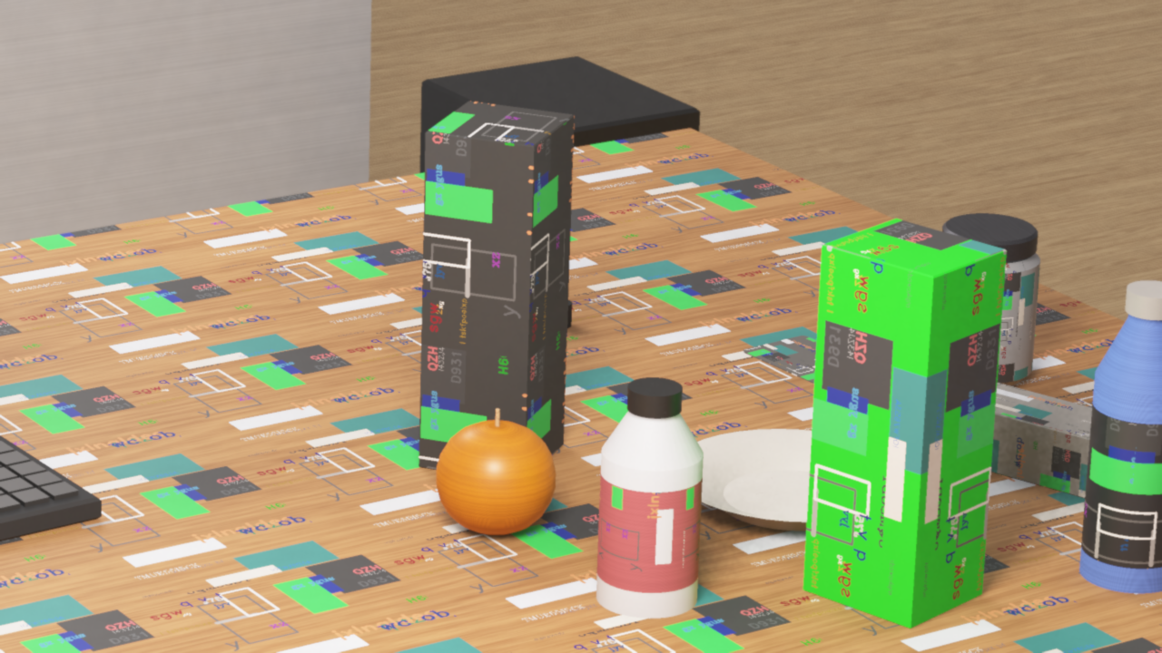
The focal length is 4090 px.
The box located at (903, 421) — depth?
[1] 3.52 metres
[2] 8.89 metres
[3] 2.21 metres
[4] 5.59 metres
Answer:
3
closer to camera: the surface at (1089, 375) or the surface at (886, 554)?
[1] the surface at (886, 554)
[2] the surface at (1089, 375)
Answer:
1
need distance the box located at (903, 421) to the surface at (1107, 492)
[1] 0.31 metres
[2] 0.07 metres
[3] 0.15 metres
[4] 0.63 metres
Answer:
3
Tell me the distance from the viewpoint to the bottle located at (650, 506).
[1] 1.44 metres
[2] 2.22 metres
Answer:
2
